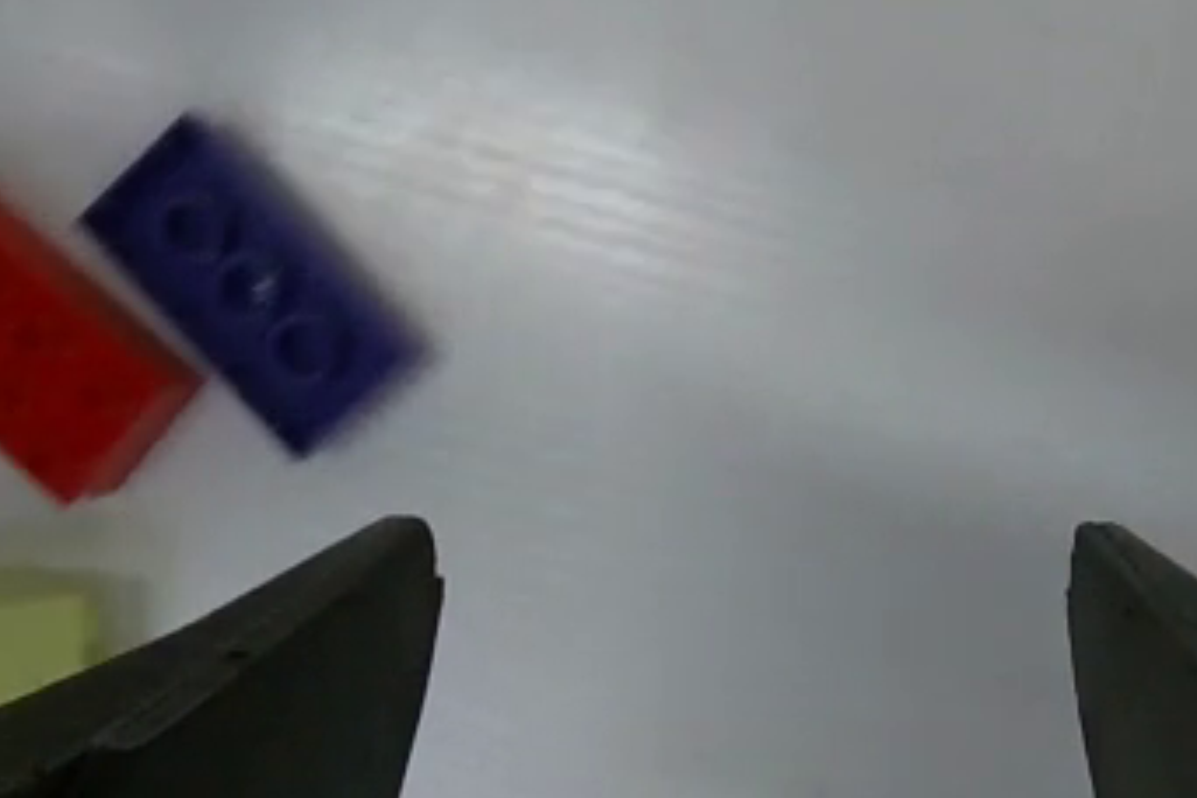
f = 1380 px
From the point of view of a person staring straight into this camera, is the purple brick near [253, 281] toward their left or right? right
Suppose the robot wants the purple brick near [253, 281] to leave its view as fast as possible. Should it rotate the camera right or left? right
